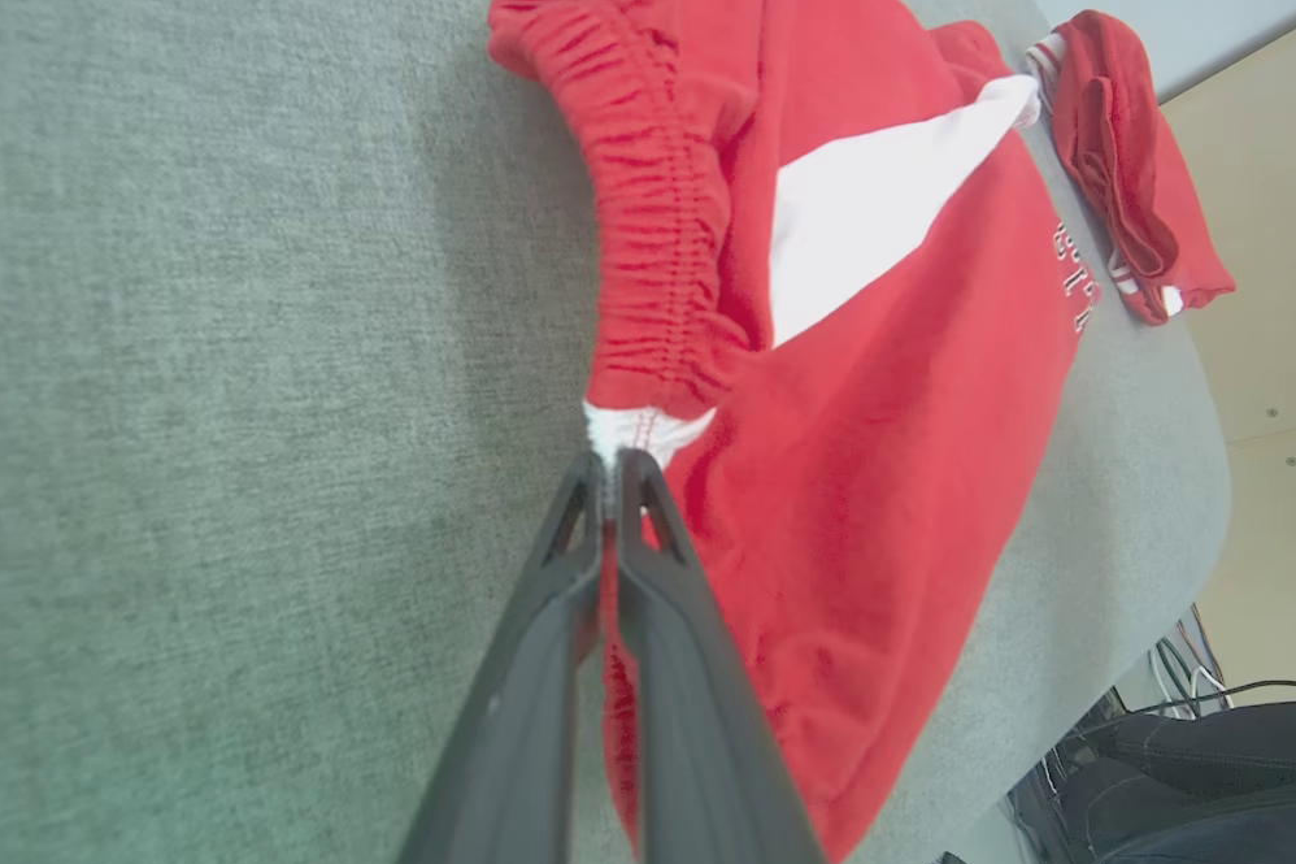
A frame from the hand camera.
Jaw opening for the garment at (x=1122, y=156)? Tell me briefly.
The garment at (x=1122, y=156) is approximately 5.5 centimeters in width.

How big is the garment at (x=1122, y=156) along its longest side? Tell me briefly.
Based on the photo, the length of the garment at (x=1122, y=156) is estimated at 17.6 centimeters.

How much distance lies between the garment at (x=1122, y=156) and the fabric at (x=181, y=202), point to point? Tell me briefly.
Straight-line distance, the garment at (x=1122, y=156) to the fabric at (x=181, y=202): 43.0 centimeters.

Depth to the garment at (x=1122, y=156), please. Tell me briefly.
The z-distance from the camera to the garment at (x=1122, y=156) is 32.6 centimeters.

